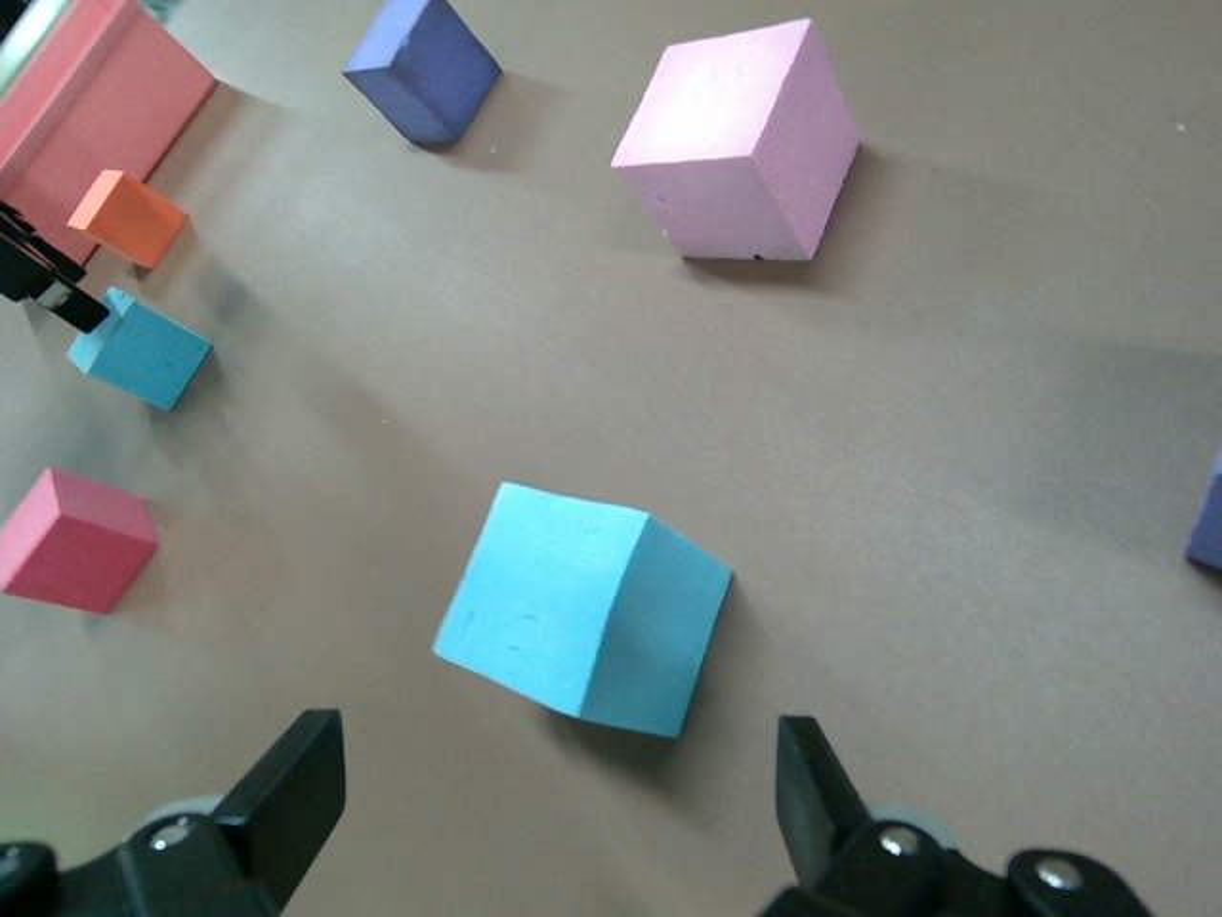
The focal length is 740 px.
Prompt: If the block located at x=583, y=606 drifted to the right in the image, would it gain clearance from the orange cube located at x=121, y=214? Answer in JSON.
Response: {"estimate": "yes"}

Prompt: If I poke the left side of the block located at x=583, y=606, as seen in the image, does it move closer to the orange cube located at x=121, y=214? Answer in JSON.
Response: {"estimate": "no"}

